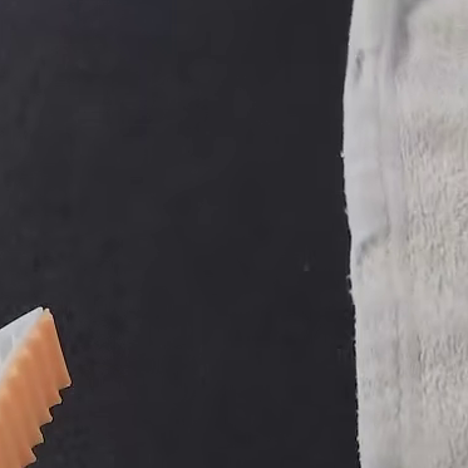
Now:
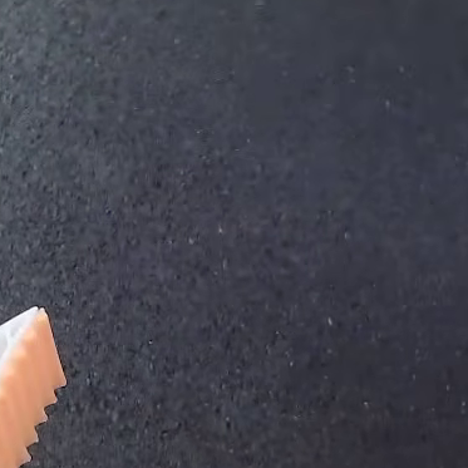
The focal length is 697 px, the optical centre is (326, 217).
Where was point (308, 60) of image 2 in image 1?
[290, 3]
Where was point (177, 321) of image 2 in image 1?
[160, 266]
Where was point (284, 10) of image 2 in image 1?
out of view
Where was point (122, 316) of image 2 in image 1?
[109, 262]
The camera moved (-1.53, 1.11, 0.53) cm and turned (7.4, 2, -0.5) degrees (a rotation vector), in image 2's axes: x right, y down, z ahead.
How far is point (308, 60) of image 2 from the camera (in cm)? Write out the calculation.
Match in image 1: (290, 3)
Lens distortion: too large to triangulate
Depth by eye ≈ 26.2 cm
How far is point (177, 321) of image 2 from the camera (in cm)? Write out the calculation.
Match in image 1: (160, 266)
Lens distortion: small
With the camera's turn undone = (160, 266) rotated by (-7.4, -2, 0.5) degrees = (130, 357)
Shift in x = 130 - 177 = -47 px
Pixels from centre = 130 - 326 = -196 px
Depth = (focal length · move right - pixels from centre · move ahead) / shift = (697 · (-1.53) - (-196) · 0.53) / (-47) = (-1066.41 - (-103.88)) / (-47) = -962.53 / (-47) = 20.5 cm
